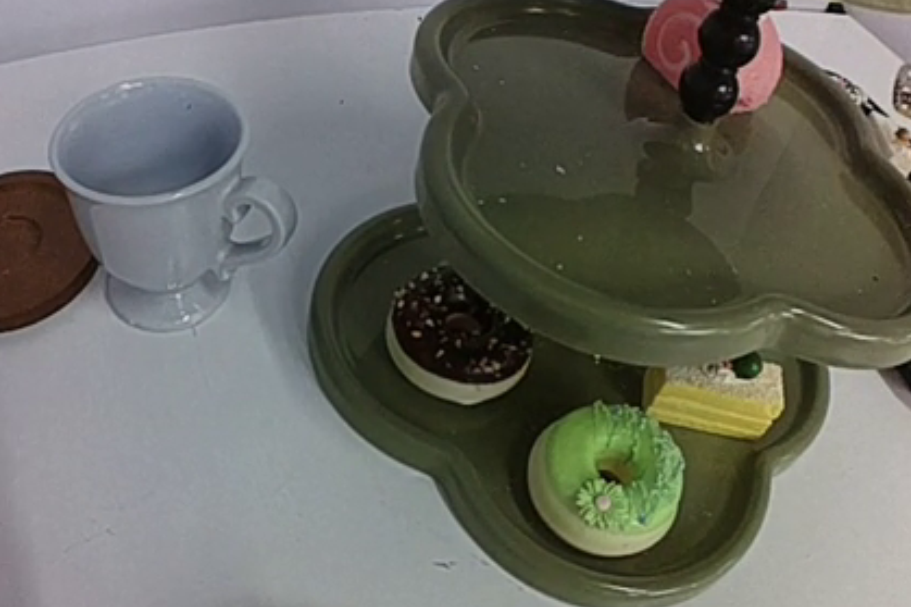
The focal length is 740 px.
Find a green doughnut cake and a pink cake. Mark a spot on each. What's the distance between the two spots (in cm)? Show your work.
Green doughnut cake: at (603, 466), depth ≈ 31.4 cm
Pink cake: at (670, 31), depth ≈ 30.0 cm
Offset across the image ≈ 19.3 cm
Depth offset = 31.4 - 30.0 = 1.4 cm
Distance = √(offset across the image² + depth offset²) = √(19.3² + 1.4²) = 19.4 cm
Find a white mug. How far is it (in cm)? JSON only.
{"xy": [148, 151], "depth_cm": 31.8}
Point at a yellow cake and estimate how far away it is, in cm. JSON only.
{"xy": [720, 401], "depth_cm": 33.7}
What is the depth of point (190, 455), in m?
0.303
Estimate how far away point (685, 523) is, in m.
0.316
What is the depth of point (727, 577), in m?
0.312
